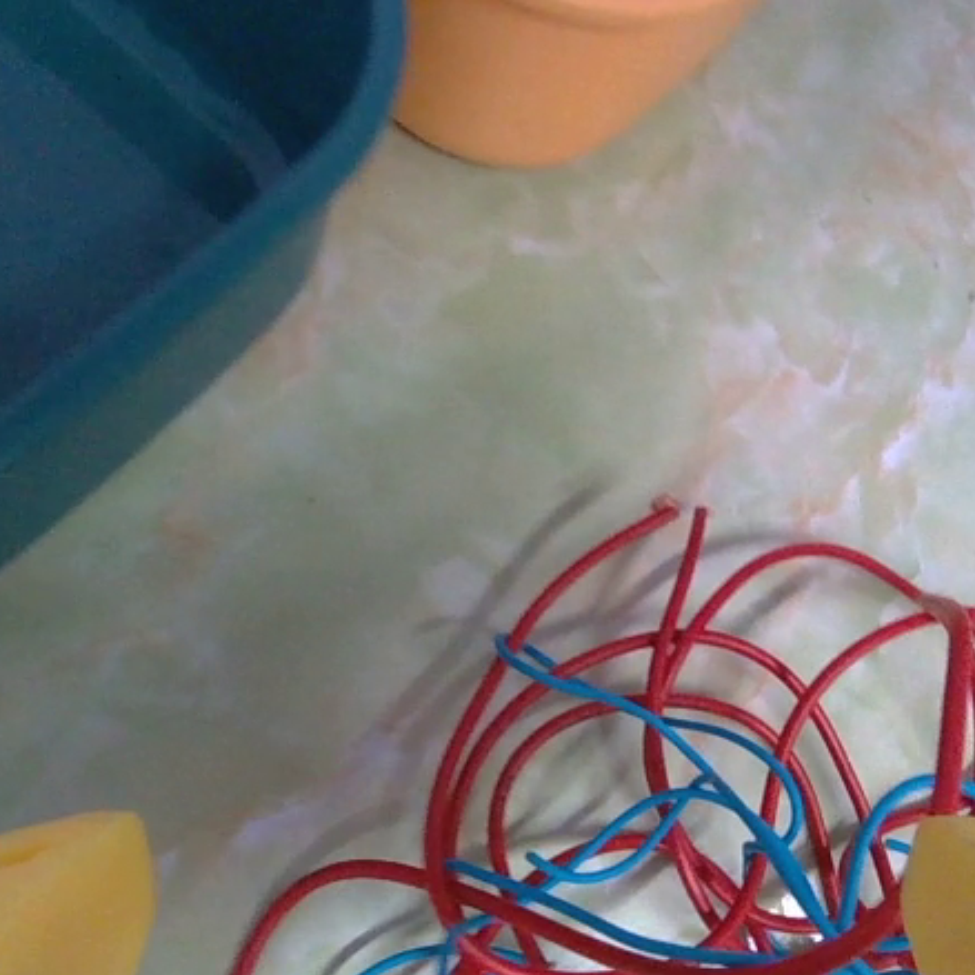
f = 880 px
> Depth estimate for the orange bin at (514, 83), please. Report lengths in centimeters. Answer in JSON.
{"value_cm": 17.8}
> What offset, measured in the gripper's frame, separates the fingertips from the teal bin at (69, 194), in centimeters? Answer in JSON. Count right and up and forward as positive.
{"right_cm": -9.7, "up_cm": 4.6, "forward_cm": 12.1}
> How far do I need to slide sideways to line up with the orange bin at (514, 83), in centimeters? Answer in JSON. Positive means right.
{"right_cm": -0.4}
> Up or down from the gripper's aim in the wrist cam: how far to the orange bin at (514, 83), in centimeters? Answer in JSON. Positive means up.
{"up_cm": 6.6}
